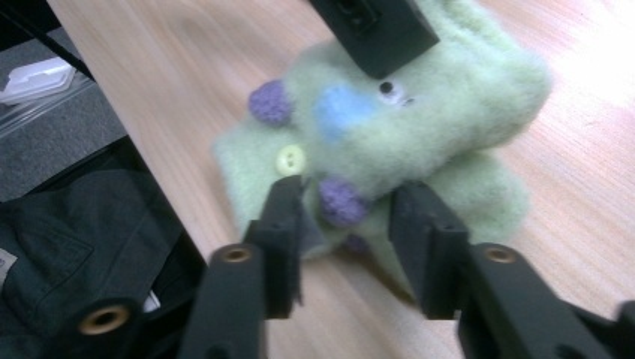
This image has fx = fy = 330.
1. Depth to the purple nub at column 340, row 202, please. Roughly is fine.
4 inches
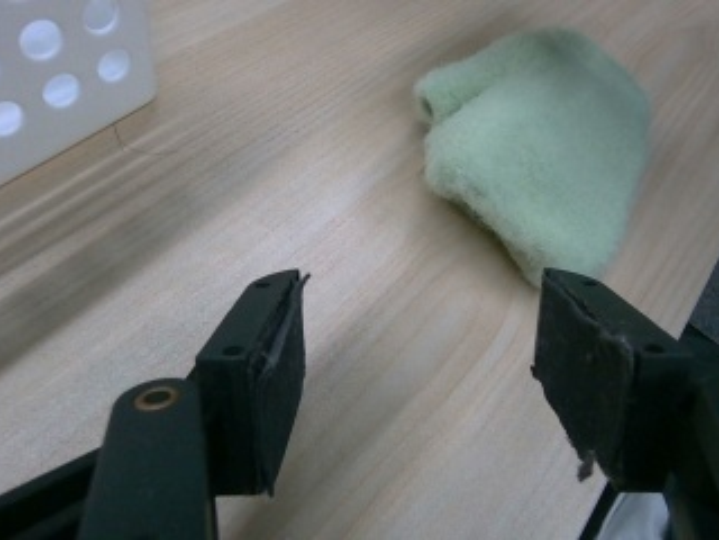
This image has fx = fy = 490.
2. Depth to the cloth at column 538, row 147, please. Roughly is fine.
6 inches
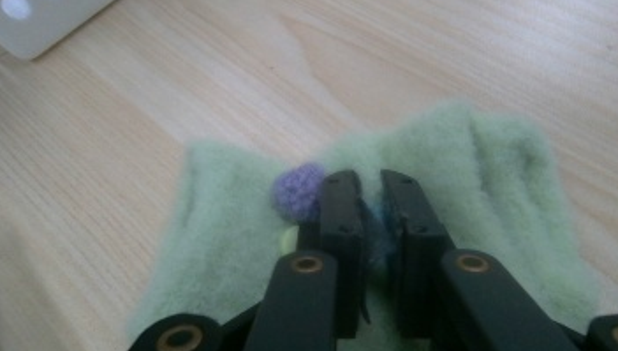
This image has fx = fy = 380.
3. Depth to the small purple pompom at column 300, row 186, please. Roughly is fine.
4 inches
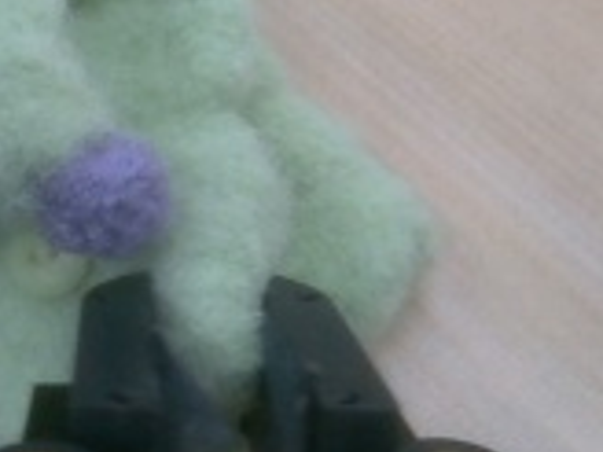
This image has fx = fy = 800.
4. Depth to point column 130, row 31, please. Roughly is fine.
5 inches
